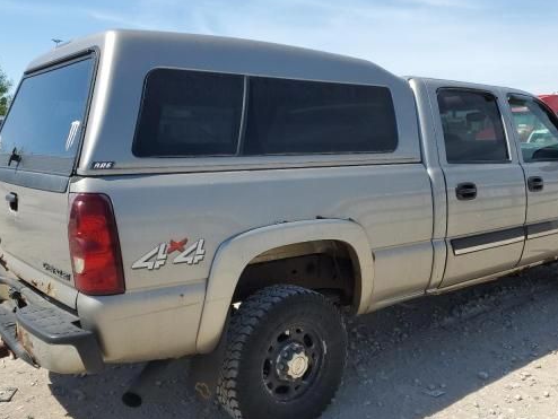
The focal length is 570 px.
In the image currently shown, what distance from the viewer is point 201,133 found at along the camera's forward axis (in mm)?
2740

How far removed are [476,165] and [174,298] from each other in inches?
94.1

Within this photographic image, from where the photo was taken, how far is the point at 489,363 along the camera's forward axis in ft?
12.6

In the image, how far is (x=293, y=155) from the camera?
3019mm

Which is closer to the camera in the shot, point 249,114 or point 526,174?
point 249,114

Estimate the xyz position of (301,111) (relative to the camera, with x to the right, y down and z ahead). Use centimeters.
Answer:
(12, -54, 311)

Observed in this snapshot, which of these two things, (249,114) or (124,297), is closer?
(124,297)

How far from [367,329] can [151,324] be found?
7.71 feet

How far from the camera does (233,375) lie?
2768 mm

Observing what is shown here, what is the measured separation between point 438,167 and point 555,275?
124 inches

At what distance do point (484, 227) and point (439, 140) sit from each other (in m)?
0.71

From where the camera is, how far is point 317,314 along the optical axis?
304cm

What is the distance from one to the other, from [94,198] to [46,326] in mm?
619

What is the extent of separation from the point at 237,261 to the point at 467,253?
6.04 feet

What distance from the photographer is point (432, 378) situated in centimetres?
362

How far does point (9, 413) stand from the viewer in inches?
130

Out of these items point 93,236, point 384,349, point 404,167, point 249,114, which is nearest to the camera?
point 93,236

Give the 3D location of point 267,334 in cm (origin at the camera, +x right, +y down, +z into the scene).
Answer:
(-6, 63, 285)

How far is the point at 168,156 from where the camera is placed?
2606 millimetres

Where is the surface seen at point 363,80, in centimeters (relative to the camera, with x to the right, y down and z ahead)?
(51, -78, 345)

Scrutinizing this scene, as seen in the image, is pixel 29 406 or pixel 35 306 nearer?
pixel 35 306

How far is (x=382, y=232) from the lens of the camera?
3.28 m

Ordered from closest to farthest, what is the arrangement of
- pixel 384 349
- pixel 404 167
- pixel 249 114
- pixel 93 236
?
pixel 93 236 → pixel 249 114 → pixel 404 167 → pixel 384 349
